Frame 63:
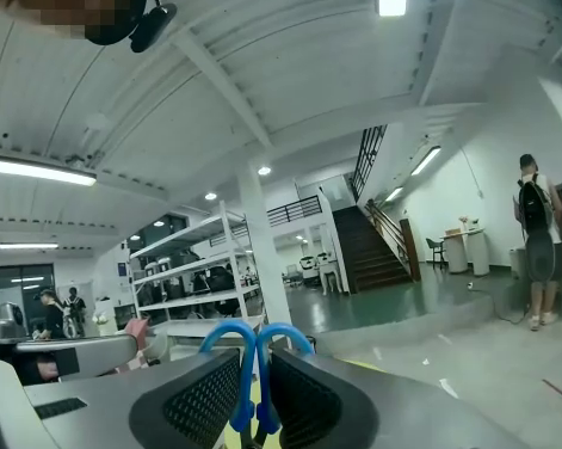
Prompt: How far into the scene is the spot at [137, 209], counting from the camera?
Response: 2.82 metres

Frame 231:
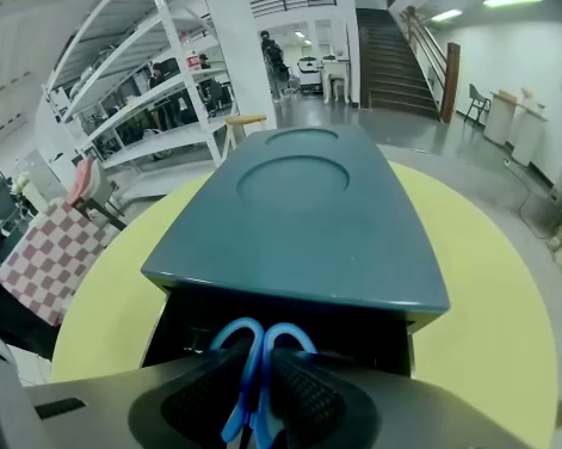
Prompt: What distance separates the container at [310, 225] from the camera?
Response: 0.09 metres

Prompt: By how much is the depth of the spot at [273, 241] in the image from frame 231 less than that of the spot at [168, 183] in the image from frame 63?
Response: 2.46 metres

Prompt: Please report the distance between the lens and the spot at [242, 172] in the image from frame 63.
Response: 2.37 metres

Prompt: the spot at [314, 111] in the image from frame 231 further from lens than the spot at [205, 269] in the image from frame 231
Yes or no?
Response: Yes

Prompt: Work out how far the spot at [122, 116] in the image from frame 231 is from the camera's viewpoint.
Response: 1.10 metres

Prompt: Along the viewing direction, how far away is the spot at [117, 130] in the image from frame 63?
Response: 1.34 metres

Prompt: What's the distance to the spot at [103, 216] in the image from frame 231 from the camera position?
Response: 0.94 metres

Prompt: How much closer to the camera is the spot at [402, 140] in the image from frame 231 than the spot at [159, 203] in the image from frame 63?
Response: 1.16 metres

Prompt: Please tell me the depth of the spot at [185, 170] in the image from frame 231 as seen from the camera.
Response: 1.91 metres

